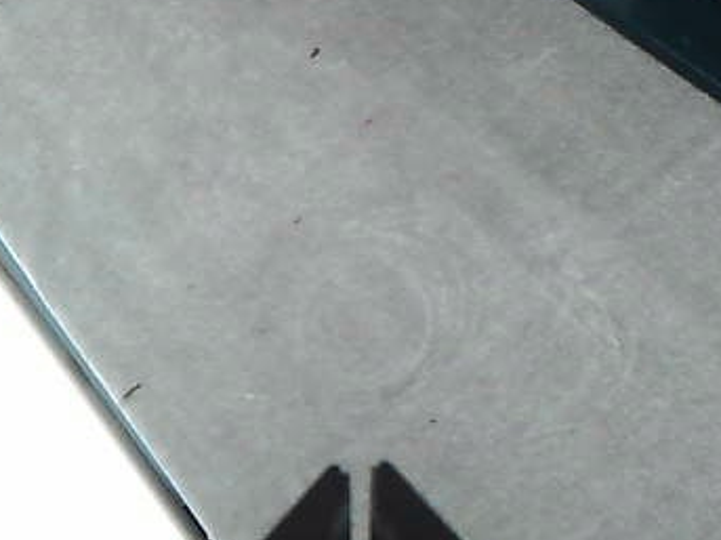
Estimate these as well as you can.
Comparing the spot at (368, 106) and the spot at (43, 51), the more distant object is the spot at (43, 51).
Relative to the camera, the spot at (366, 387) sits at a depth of 33.7 cm.
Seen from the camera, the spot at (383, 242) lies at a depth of 35.6 cm.
